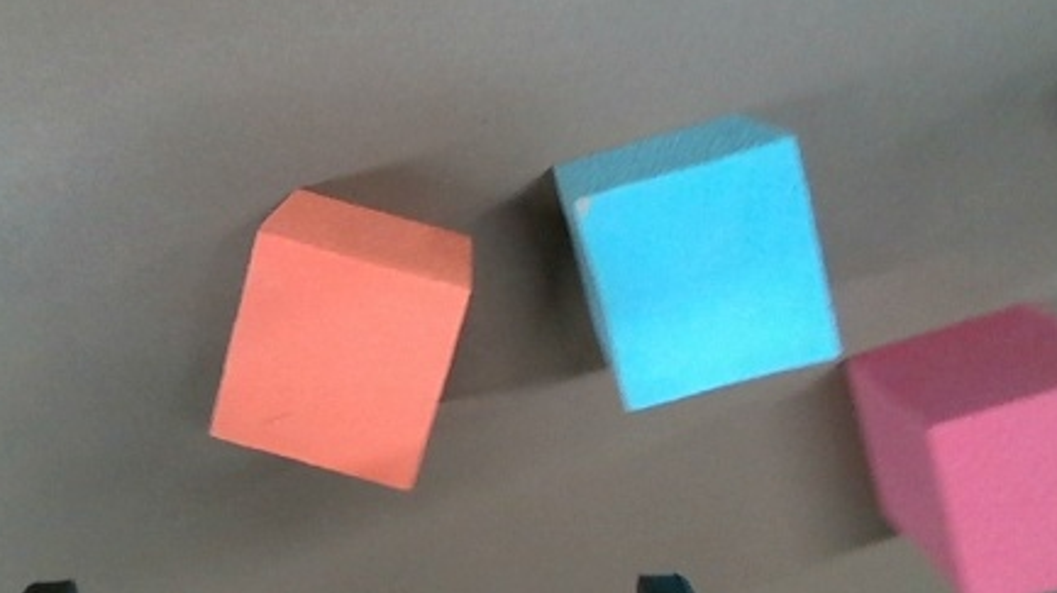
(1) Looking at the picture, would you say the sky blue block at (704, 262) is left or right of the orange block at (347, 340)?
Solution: Right.
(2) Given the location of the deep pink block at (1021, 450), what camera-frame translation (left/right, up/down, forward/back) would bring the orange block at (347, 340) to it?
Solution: Right by 18.2 cm, down by 3.0 cm, back by 0.2 cm.
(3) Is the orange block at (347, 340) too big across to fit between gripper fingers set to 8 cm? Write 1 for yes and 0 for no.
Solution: 0
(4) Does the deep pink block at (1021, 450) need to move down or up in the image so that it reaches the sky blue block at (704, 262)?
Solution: Up.
